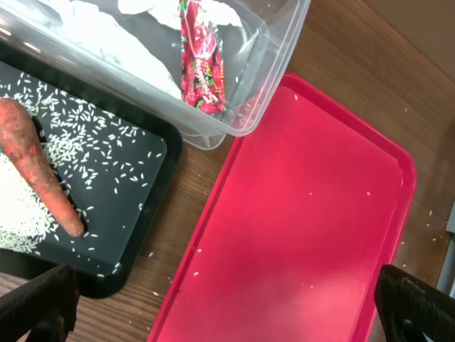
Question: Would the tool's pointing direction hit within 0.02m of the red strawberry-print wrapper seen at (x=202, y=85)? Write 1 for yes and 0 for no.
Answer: 0

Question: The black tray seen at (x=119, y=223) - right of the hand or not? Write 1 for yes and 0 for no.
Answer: 0

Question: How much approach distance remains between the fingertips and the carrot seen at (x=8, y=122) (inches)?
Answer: Around 7.5in

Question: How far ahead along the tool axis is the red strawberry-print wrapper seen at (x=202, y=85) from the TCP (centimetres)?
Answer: Around 29.4cm

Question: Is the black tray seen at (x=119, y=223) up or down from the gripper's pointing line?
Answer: Down

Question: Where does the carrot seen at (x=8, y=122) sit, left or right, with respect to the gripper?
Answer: Left

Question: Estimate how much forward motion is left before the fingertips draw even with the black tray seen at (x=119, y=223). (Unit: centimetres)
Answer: Around 20.5cm

